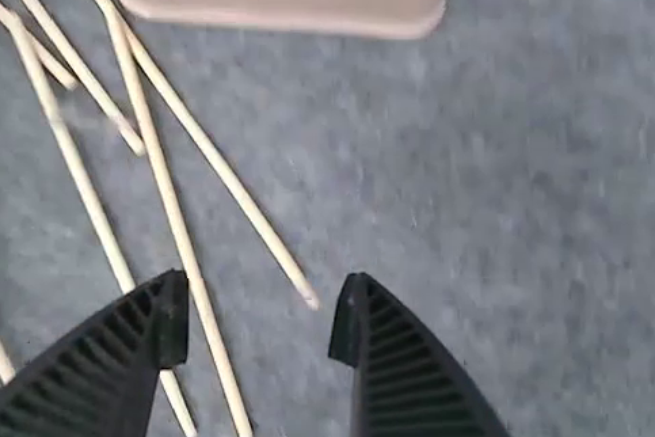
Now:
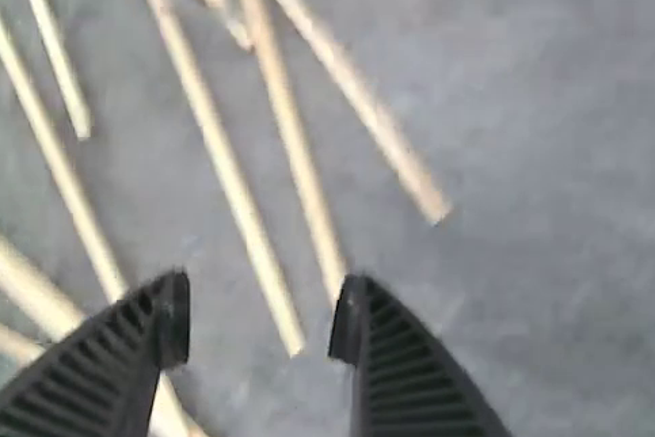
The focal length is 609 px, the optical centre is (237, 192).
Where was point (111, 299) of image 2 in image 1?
hidden
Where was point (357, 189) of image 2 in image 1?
[242, 284]
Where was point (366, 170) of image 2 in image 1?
[251, 266]
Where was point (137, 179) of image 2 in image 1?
[35, 283]
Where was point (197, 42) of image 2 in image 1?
[88, 147]
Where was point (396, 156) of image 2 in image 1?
[277, 253]
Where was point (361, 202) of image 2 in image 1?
[246, 297]
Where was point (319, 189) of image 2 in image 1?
[208, 285]
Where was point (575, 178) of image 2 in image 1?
[435, 267]
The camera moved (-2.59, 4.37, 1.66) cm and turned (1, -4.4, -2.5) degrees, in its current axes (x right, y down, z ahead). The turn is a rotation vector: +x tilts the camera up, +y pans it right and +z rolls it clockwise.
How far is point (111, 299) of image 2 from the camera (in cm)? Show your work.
Match in image 1: hidden, so can't triangulate
Estimated depth ≈ 23.1 cm
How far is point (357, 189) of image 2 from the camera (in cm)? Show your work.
Match in image 1: (242, 284)
Lens distortion: small
Corrected for the turn = (242, 284) rotated by (-1, 4.4, 2.5) degrees = (285, 296)
Parallax in y = 296 − 189 = 107 px
Pixels from centre = 296 − 192 = 104 px
Depth = (focal length × move down − pixels from centre × move ahead) ÷ parallax = (609 × 4.37 − 104 × 1.66) ÷ 107 = (2661.33 − 172.64) ÷ 107 = 2488.69 ÷ 107 = 23.3 cm
